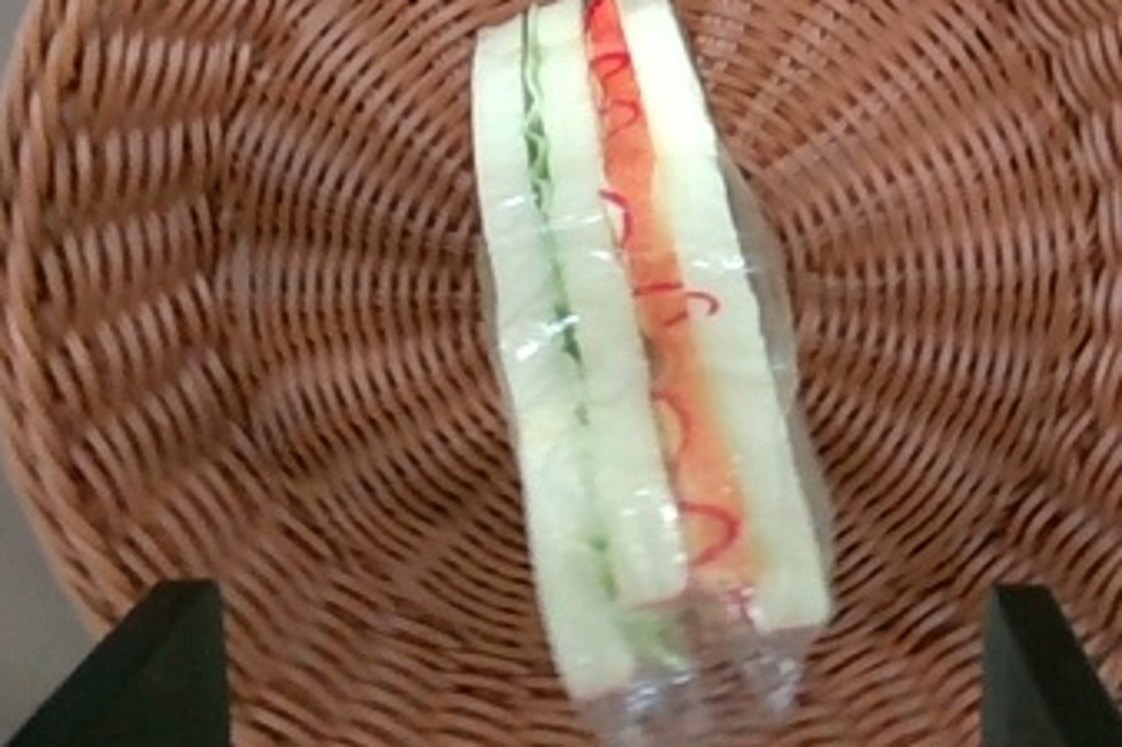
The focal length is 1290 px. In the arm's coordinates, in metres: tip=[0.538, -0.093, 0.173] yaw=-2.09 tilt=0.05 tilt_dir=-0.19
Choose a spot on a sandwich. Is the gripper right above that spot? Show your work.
Sandwich: at (642, 370)
Where the gripper would land: (643, 452)
Offset right in the picture: about -0.001 m
Offset up in the picture: about 0.011 m
Picture right, in the arm's axes = (cos(yaw), sin(yaw)) = (cos(-2.09), sin(-2.09)) = (-0.496, -0.868)
Picture up, in the arm's axes = (-sin(yaw), cos(yaw)) = (0.868, -0.496)
Move = offset right * picture right + offset up * picture up = -0.001 * (-0.496, -0.868) + 0.011 * (0.868, -0.496) = (0.010, -0.005) m
Target = tip + move = (0.538, -0.093) + (0.010, -0.005) = (0.548, -0.098) m
Distance to move = sqrt(0.010^2 + (-0.005)^2) = 0.011 m
Lined up (within 0.02 m)? 0.011 < 0.02, so yes
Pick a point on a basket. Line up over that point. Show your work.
Basket: at (303, 41)
Where the gripper would land: (643, 452)
Offset right in the picture: about -0.087 m
Offset up in the picture: about 0.071 m
Picture right, in the arm's axes = (cos(yaw), sin(yaw)) = (cos(-2.09), sin(-2.09)) = (-0.496, -0.868)
Picture up, in the arm's axes = (-sin(yaw), cos(yaw)) = (0.868, -0.496)
Move = offset right * picture right + offset up * picture up = -0.087 * (-0.496, -0.868) + 0.071 * (0.868, -0.496) = (0.105, 0.040) m
Target = tip + move = (0.538, -0.093) + (0.105, 0.040) = (0.643, -0.053) m
Distance to move = sqrt(0.105^2 + 0.040^2) = 0.112 m
Lined up already (within 0.02 m)? 0.112 >= 0.02, so no
